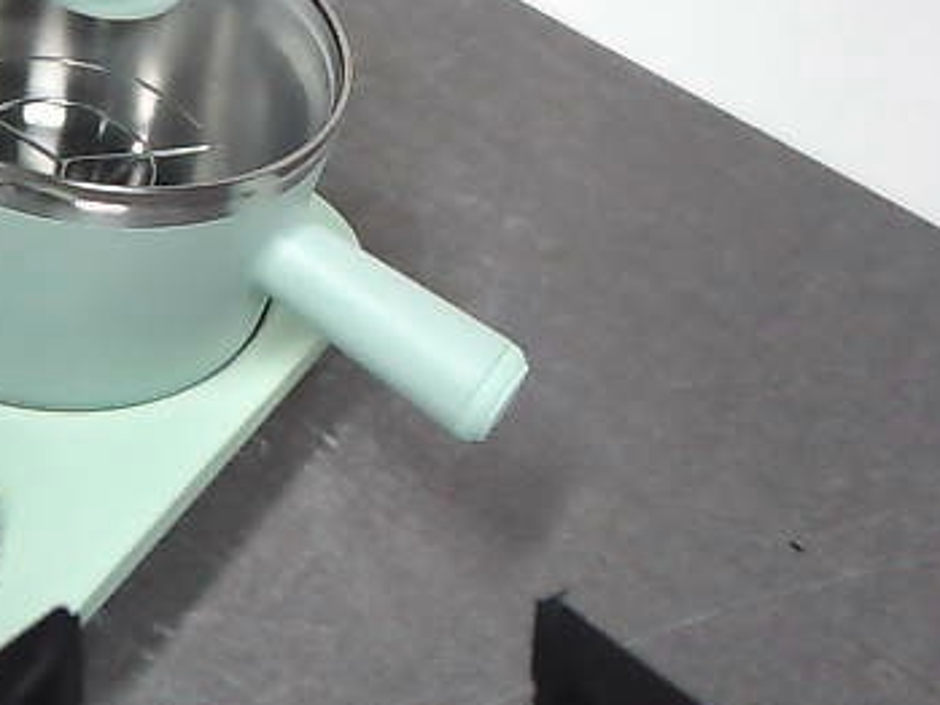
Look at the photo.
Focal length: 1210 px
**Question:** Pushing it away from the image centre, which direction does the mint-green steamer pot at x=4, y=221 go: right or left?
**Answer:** Left.

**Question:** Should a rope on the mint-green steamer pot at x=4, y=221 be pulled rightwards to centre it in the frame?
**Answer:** Yes.

